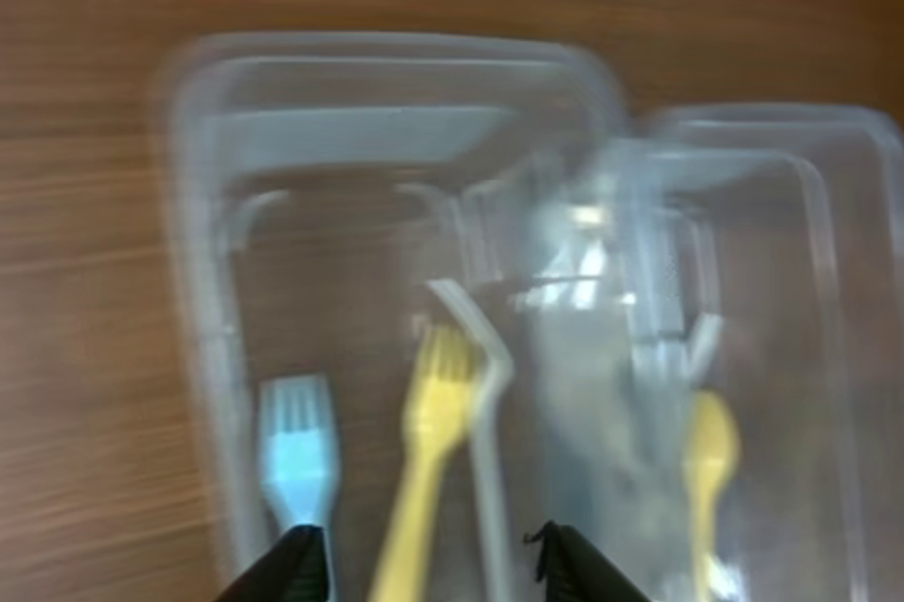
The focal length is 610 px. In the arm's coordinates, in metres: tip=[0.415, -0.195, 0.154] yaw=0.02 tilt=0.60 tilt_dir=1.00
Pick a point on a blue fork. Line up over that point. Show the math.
Blue fork: at (299, 447)
Where the gripper would land: (294, 432)
Error right in the image ~ 0.002 m
Error up in the image ~ -0.006 m
Image right, in the arm's axes = (cos(yaw), sin(yaw)) = (cos(0.02), sin(0.02)) = (1.000, 0.020)
Image up, in the arm's axes = (-sin(yaw), cos(yaw)) = (-0.020, 1.000)
Move = error right * image right + error up * image up = 0.002 * (1.000, 0.020) + (-0.006) * (-0.020, 1.000) = (0.002, -0.006) m
Target = tip + move = (0.415, -0.195) + (0.002, -0.006) = (0.417, -0.201) m
Distance to move = sqrt(0.002**2 + (-0.006)**2) = 0.006 m
Already lined up (within 0.02 m)? 0.006 < 0.02, so yes
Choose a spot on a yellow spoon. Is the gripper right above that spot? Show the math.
Yellow spoon: at (711, 452)
Where the gripper would land: (294, 432)
Error right in the image ~ 0.204 m
Error up in the image ~ -0.016 m
Image right, in the arm's axes = (cos(yaw), sin(yaw)) = (cos(0.02), sin(0.02)) = (1.000, 0.020)
Image up, in the arm's axes = (-sin(yaw), cos(yaw)) = (-0.020, 1.000)
Move = error right * image right + error up * image up = 0.204 * (1.000, 0.020) + (-0.016) * (-0.020, 1.000) = (0.204, -0.012) m
Target = tip + move = (0.415, -0.195) + (0.204, -0.012) = (0.619, -0.207) m
Distance to move = sqrt(0.204**2 + (-0.012)**2) = 0.204 m
Lined up (within 0.02 m)? 0.204 >= 0.02, so no
